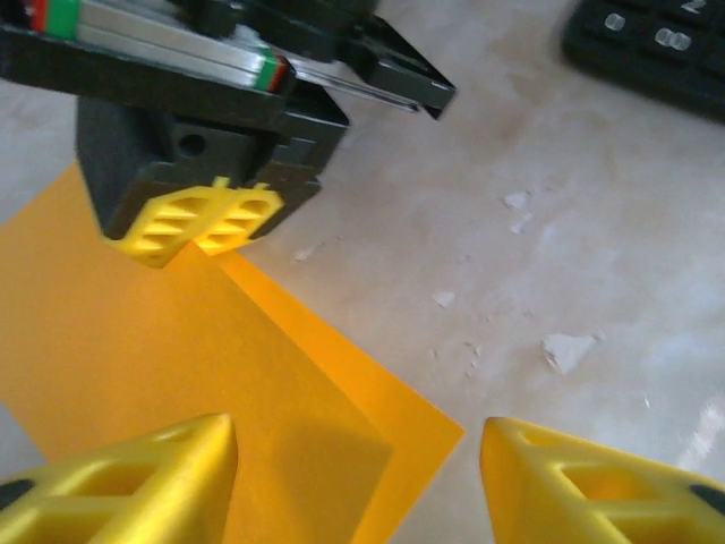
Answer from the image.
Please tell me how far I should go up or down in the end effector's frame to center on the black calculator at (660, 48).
Up by 7.6 centimetres.

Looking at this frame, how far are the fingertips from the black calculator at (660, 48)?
Around 18.0 centimetres.

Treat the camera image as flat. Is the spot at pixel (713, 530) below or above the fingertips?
Below.

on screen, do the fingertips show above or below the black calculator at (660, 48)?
Below.

